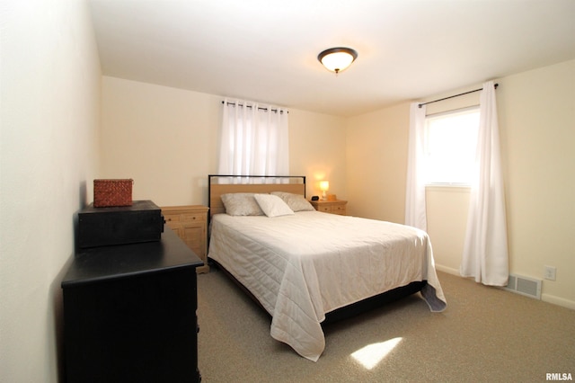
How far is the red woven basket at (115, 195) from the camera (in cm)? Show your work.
Opposite edges: (93, 193), (132, 193)
True size: about 23.3 cm
Size in the image = 132 - 93 = 39 px
Focal length: about 260 px
Depth = focal length * true size / size in the image = 260 * 23.3 / 39 = 155.3 cm
